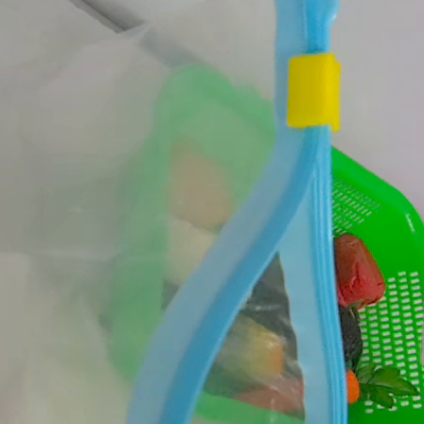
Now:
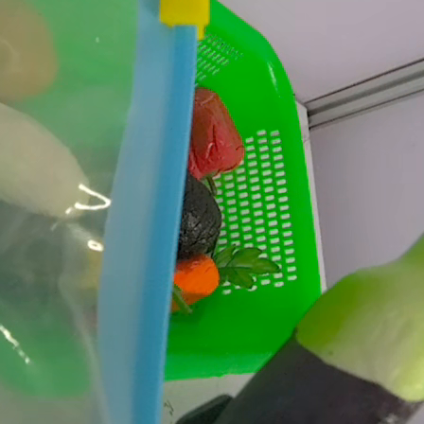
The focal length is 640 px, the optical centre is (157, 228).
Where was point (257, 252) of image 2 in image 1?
[397, 373]
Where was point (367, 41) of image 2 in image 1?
out of view
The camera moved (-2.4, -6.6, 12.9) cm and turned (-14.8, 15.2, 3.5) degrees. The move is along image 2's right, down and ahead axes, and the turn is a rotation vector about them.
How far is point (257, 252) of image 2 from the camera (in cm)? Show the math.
Match in image 1: (397, 373)
Lens distortion: small, but non-square pixels can throw off triangulation
Depth ≈ 55.2 cm
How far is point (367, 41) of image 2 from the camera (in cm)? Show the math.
Match in image 1: out of view, so can't triangulate
Depth ≈ 75.3 cm
